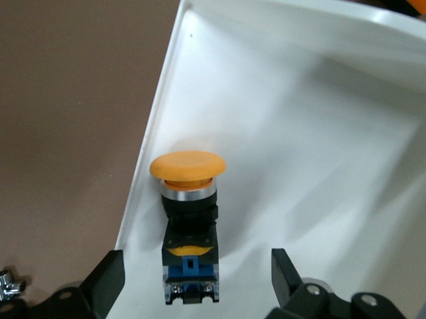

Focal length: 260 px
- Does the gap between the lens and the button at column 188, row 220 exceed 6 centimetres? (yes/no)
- yes
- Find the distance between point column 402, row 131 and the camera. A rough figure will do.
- 16 centimetres
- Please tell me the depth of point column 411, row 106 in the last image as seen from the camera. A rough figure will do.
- 15 centimetres
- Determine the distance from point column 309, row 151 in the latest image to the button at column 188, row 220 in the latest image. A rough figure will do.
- 9 centimetres
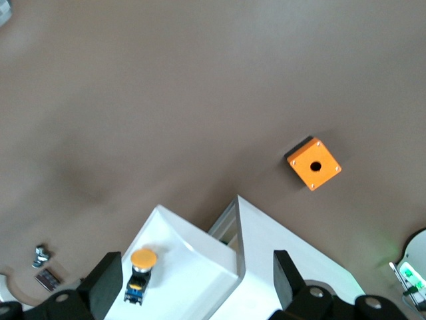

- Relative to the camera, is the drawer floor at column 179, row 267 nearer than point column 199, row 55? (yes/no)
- yes
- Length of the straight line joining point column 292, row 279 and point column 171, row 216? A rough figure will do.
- 29 centimetres
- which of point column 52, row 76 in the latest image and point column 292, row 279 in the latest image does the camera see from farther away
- point column 52, row 76 in the latest image
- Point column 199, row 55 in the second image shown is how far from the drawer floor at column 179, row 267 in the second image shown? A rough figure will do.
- 40 centimetres
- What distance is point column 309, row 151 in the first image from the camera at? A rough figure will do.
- 16 centimetres
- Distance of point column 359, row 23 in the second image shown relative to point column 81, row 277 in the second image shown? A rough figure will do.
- 89 centimetres
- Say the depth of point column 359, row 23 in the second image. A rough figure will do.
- 48 centimetres
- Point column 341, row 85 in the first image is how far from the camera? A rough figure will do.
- 15 centimetres
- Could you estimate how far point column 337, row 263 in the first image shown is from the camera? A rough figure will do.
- 18 centimetres
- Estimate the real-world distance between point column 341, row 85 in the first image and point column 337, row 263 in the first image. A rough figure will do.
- 12 centimetres
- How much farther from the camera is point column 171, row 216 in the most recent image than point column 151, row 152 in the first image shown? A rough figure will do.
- 25 centimetres
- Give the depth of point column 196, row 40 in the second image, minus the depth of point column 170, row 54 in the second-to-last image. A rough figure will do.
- 38 centimetres
